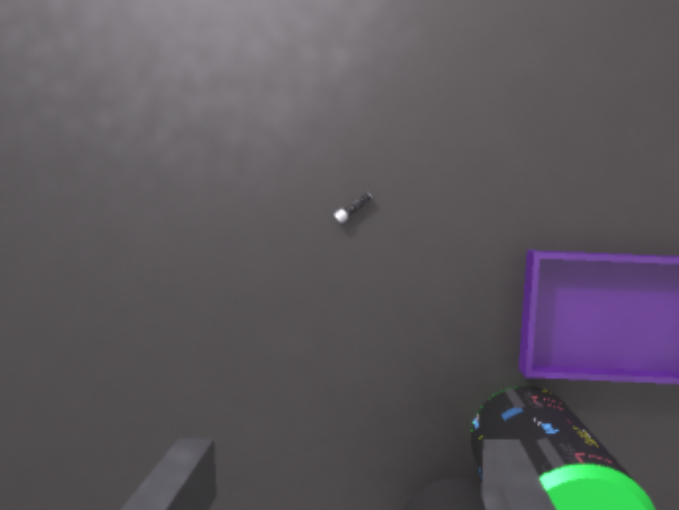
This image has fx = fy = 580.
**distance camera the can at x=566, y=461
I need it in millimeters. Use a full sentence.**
Along the camera's viewing axis, the can at x=566, y=461 is 242 mm out.

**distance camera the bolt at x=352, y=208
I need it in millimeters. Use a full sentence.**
Along the camera's viewing axis, the bolt at x=352, y=208 is 350 mm out.

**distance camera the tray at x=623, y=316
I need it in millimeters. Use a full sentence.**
Along the camera's viewing axis, the tray at x=623, y=316 is 343 mm out.

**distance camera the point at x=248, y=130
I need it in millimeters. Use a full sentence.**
Along the camera's viewing axis, the point at x=248, y=130 is 359 mm out.

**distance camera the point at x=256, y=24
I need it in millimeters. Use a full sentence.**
Along the camera's viewing axis, the point at x=256, y=24 is 354 mm out.

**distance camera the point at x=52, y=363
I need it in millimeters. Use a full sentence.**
Along the camera's viewing axis, the point at x=52, y=363 is 381 mm out.

